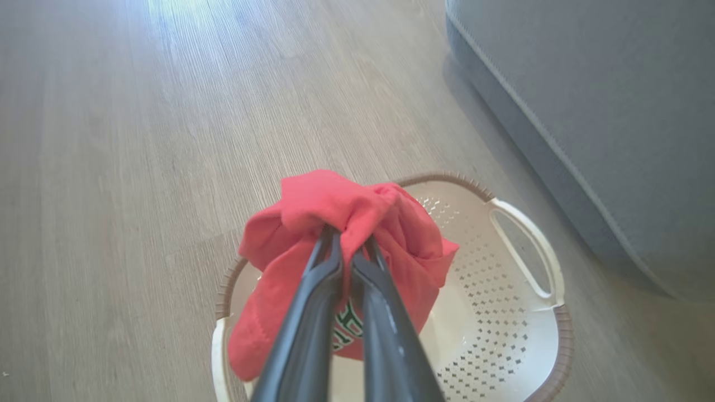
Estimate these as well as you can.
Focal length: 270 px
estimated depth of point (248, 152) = 0.473 m
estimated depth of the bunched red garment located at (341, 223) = 0.095 m
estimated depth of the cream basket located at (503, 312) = 0.317 m
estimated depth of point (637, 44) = 0.234 m
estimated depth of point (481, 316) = 0.356 m
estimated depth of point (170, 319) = 0.372 m
